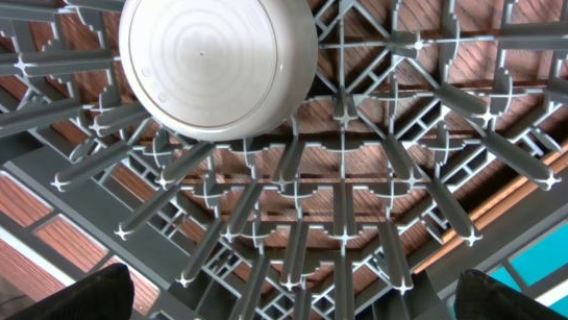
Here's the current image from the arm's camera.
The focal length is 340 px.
What's the distance to the spot at pixel column 78, row 239 from the camera position?
The spot at pixel column 78, row 239 is at a depth of 34.9 centimeters.
dist the spot at pixel column 415, row 107 to the spot at pixel column 518, row 204?
A straight line from the spot at pixel column 415, row 107 to the spot at pixel column 518, row 204 would be 10.6 centimeters long.
Is it the spot at pixel column 189, row 1 or the spot at pixel column 518, row 204 that's farther from the camera?
Out of the spot at pixel column 189, row 1 and the spot at pixel column 518, row 204, the one further from the camera is the spot at pixel column 518, row 204.
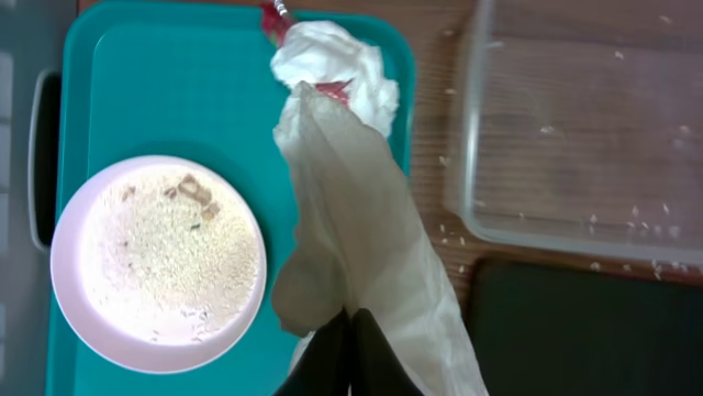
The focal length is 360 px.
What's the distance to the spot at pixel column 136, row 123 from the camera position?
The spot at pixel column 136, row 123 is at a depth of 31.9 centimeters.
dist the spot at pixel column 254, row 136 to the spot at pixel column 484, row 113?
A straight line from the spot at pixel column 254, row 136 to the spot at pixel column 484, row 113 would be 20.7 centimeters long.
